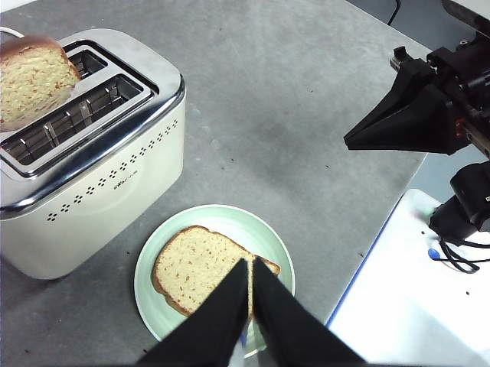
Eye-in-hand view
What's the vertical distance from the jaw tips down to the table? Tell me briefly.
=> The drop is 34.0 centimetres.
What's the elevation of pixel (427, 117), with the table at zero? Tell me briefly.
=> It's 27.9 centimetres up.
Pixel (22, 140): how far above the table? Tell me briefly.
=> Its height is 17.6 centimetres.
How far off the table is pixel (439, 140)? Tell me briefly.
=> Its height is 26.6 centimetres.
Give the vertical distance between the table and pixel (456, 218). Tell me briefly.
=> It's 5.3 centimetres up.
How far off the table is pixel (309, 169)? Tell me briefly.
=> It's 0.0 centimetres up.
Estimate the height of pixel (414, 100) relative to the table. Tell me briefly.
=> Its height is 27.6 centimetres.
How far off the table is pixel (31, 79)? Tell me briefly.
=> It's 20.1 centimetres up.
